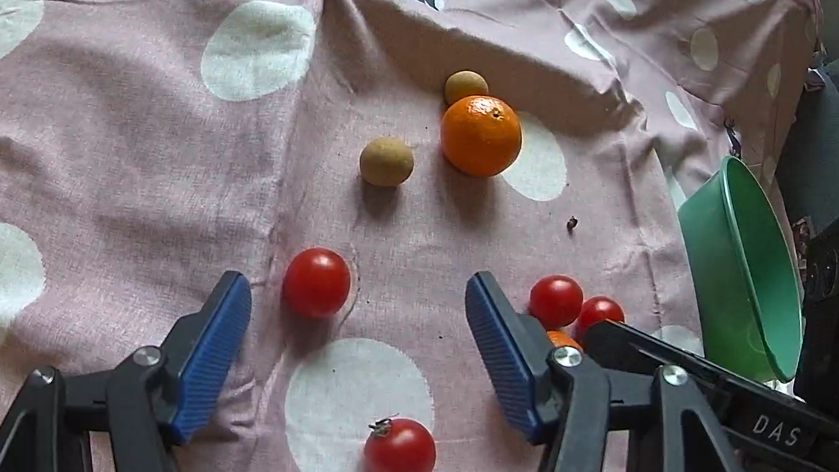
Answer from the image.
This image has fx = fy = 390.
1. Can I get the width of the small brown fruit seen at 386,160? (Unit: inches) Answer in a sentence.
The breadth of the small brown fruit seen at 386,160 is about 1.0 in.
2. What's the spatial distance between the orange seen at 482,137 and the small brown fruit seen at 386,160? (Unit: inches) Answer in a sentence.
A straight line from the orange seen at 482,137 to the small brown fruit seen at 386,160 would be 2.0 in long.
